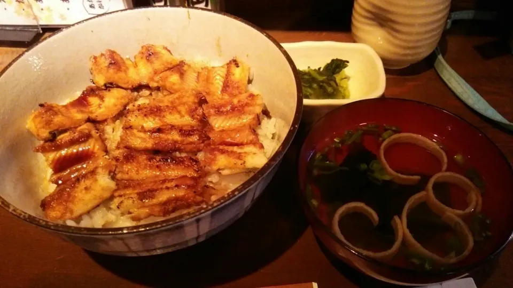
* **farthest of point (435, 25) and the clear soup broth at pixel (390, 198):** point (435, 25)
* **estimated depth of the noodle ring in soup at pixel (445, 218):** 27 cm
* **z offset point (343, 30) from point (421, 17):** 7 cm
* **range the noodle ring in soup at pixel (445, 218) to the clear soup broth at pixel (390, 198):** 3 cm
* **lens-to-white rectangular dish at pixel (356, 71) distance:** 36 cm
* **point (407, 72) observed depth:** 38 cm
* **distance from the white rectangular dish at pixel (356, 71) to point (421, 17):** 5 cm
